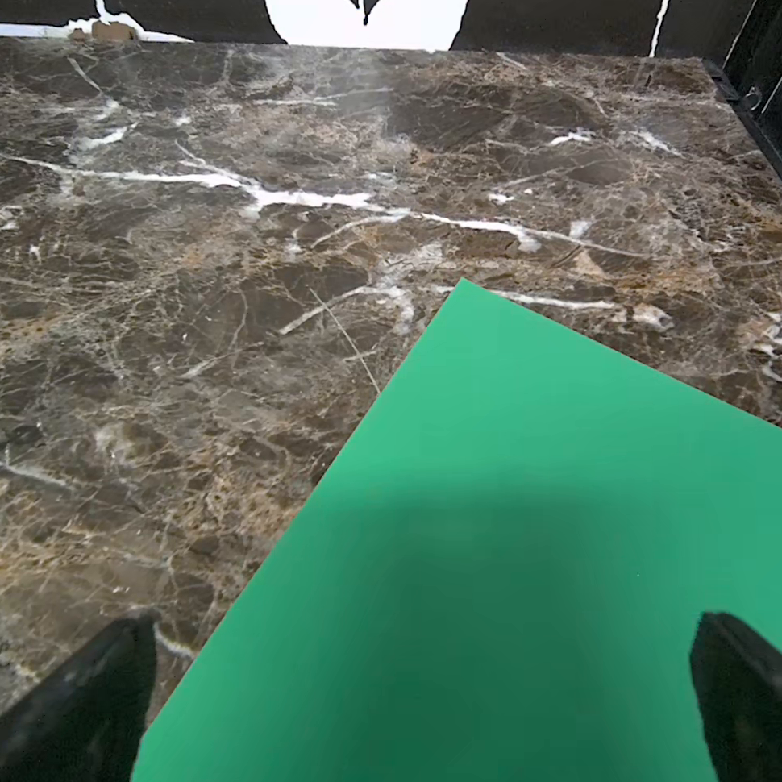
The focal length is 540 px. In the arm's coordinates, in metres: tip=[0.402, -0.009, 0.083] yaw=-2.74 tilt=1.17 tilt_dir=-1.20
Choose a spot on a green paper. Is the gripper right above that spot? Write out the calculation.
Green paper: pixel (450, 645)
Spot straight below the gripper: (396, 709)
Error right in the picture ≈ 0.015 m
Error up in the picture ≈ 0.014 m
Picture right, in the arm's axes = (cos(yaw), sin(yaw)) = (cos(-2.74), sin(-2.74)) = (-0.920, -0.391)
Picture up, in the arm's axes = (-sin(yaw), cos(yaw)) = (0.391, -0.920)
Move = error right · picture right + error up · picture up = 0.015 · (-0.920, -0.391) + 0.014 · (0.391, -0.920) = (-0.008, -0.019) m
Goal = tip + move = (0.402, -0.009) + (-0.008, -0.019) = (0.394, -0.028) m
Distance to move = √((-0.008)² + (-0.019)²) = 0.021 m
Lined up (within 0.02 m)? 0.021 ≥ 0.02, so no
